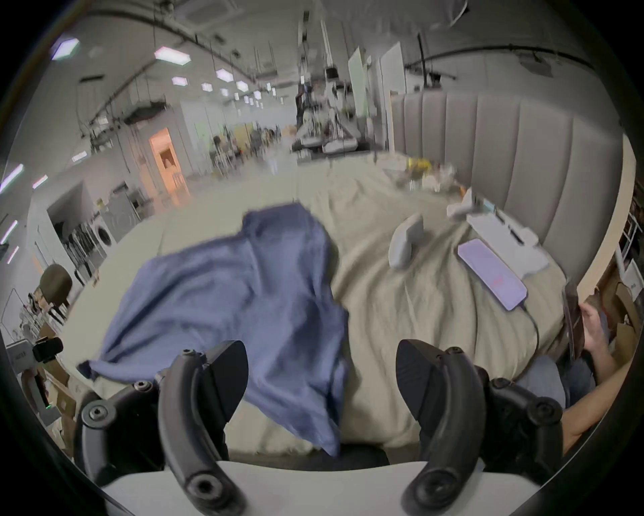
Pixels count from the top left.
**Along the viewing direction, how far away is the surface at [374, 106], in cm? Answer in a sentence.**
The estimated depth of the surface at [374, 106] from the camera is 278.9 centimetres.

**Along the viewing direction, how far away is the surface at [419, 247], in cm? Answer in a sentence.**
The estimated depth of the surface at [419, 247] from the camera is 35.2 centimetres.

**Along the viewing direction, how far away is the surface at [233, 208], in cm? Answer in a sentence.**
The estimated depth of the surface at [233, 208] from the camera is 72.7 centimetres.

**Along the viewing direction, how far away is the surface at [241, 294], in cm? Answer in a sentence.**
The estimated depth of the surface at [241, 294] from the camera is 33.9 centimetres.

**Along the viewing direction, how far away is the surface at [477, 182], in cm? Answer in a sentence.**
The estimated depth of the surface at [477, 182] from the camera is 46.1 centimetres.

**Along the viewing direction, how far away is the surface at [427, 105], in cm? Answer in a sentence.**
The estimated depth of the surface at [427, 105] from the camera is 52.3 centimetres.

